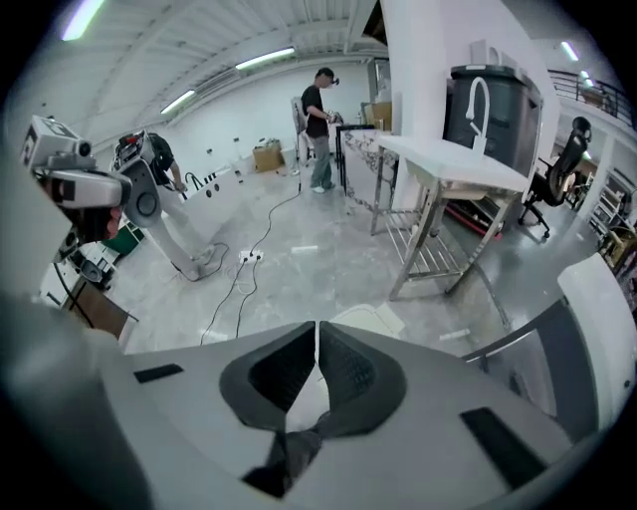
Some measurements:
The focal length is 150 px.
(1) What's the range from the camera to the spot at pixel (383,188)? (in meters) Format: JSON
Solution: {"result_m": 1.389}
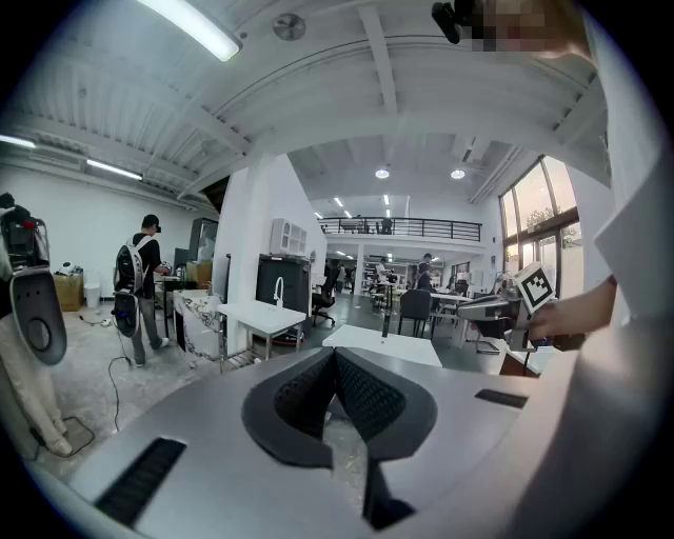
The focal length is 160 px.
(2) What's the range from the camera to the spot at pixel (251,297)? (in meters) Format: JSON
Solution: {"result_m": 1.689}
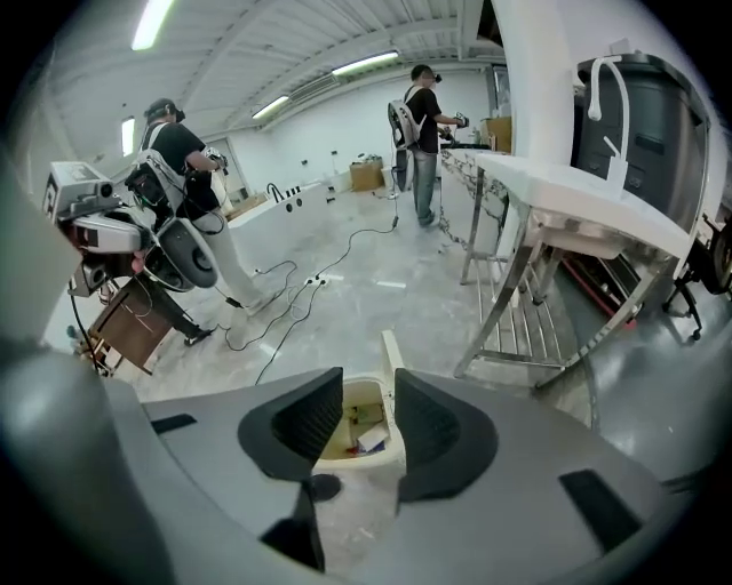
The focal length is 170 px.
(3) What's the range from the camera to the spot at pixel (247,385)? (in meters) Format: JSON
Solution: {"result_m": 0.798}
